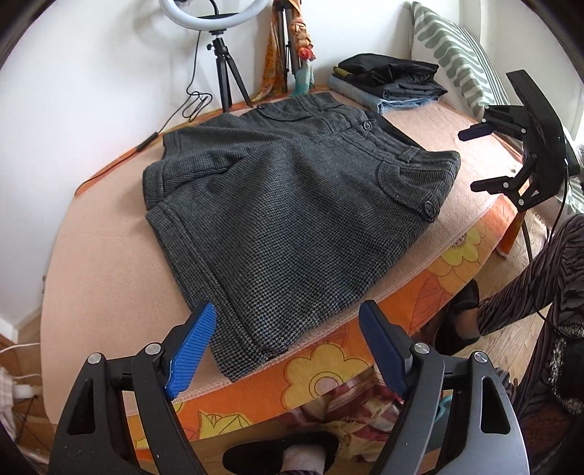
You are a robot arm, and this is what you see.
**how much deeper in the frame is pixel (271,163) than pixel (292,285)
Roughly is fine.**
3in.

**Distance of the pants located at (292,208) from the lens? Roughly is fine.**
9in.

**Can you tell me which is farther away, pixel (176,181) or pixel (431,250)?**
Pixel (176,181).

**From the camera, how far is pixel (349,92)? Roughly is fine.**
18in.

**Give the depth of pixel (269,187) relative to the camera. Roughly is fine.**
9in.

